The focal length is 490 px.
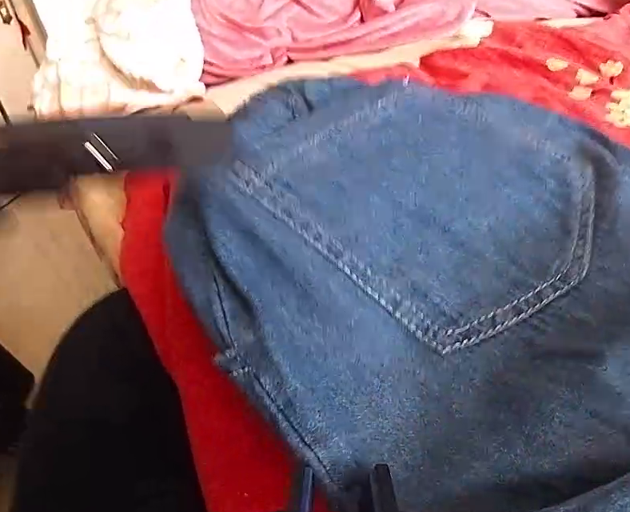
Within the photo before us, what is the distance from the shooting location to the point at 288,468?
0.144 m

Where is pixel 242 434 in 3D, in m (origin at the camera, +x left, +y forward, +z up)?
(0.025, 0.159, -0.060)

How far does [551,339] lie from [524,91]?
252 millimetres

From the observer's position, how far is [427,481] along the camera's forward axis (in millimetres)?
113

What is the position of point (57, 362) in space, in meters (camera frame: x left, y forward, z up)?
(0.138, 0.232, -0.050)

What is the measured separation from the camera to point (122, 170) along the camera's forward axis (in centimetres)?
10.0

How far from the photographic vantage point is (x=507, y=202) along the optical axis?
6.39 inches

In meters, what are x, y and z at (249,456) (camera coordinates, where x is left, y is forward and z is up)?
(0.022, 0.152, -0.066)

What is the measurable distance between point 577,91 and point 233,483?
0.325 metres

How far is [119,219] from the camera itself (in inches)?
13.31

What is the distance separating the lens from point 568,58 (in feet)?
1.096

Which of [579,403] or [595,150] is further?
[595,150]

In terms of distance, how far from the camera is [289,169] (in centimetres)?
17.7

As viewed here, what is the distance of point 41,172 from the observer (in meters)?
0.088

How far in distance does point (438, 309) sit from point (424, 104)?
9.4 cm

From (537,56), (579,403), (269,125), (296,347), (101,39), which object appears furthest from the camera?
(101,39)

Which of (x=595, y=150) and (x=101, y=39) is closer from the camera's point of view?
(x=595, y=150)

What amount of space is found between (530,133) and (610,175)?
0.038 metres

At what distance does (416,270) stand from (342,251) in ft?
0.078

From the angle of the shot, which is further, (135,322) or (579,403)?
(135,322)

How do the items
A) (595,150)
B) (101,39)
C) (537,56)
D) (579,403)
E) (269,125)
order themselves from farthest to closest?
(101,39), (537,56), (269,125), (595,150), (579,403)

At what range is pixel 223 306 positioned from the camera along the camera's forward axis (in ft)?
0.499
